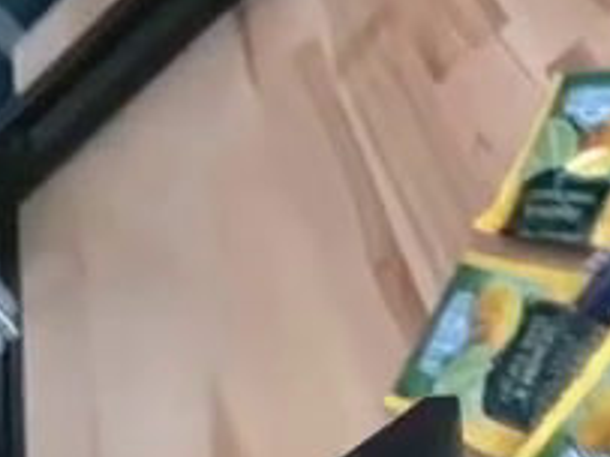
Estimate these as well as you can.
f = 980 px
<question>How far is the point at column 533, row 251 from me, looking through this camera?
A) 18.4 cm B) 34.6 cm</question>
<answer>B)</answer>
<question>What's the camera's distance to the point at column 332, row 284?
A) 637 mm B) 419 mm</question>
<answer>B)</answer>
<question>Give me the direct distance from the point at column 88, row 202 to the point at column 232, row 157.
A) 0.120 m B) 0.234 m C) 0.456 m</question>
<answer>A)</answer>
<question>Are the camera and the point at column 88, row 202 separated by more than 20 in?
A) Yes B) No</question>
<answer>A)</answer>
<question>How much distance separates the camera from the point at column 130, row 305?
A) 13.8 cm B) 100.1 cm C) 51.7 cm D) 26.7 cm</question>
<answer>C)</answer>
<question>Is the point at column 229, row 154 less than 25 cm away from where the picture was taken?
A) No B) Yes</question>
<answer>A)</answer>
